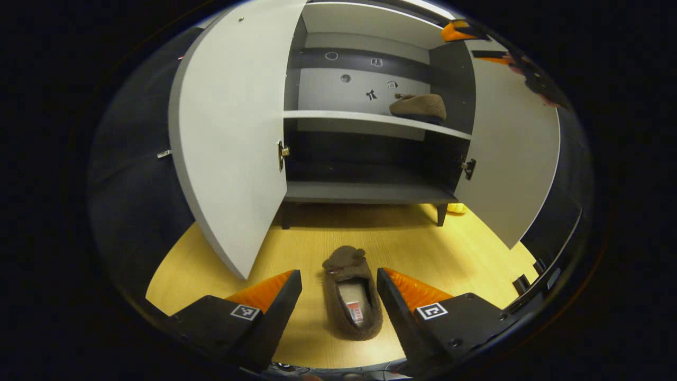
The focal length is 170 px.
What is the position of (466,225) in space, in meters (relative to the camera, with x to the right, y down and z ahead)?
(0.460, 0.134, 0.469)

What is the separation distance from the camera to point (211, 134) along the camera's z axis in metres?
0.108

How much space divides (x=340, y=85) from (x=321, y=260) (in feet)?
2.059

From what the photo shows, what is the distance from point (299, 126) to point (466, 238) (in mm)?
721

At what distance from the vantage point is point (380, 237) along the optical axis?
0.432 m

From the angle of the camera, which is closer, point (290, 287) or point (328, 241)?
point (290, 287)

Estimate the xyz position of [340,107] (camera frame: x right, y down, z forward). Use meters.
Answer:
(0.008, -0.347, 0.542)

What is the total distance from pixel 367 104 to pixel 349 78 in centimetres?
13.7

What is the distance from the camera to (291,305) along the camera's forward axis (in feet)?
0.334

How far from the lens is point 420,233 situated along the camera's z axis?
17.53 inches

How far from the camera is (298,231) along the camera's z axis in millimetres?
444

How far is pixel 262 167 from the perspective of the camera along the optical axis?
237mm

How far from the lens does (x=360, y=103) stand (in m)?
0.535

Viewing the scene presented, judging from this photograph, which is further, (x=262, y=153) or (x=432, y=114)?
(x=432, y=114)

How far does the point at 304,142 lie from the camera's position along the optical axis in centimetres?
57.9

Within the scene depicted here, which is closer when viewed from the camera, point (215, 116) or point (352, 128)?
point (215, 116)

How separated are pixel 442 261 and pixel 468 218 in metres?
0.295

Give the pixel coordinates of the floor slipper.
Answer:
(351, 292)
